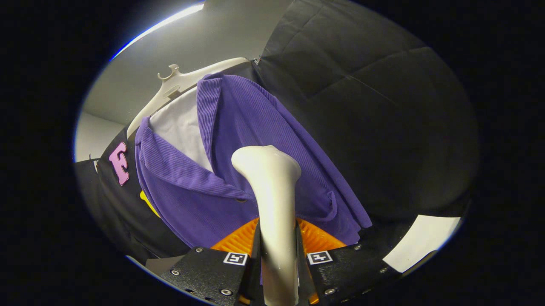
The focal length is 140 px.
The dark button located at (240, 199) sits 21.5 cm from the camera.
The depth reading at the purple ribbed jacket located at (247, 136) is 22.4 cm.
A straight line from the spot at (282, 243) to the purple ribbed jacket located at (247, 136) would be 18.6 cm long.
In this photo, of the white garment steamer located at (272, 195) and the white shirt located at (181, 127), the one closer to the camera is the white garment steamer.
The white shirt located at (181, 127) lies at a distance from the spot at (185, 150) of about 5.7 cm.
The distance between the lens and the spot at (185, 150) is 21.4 cm.
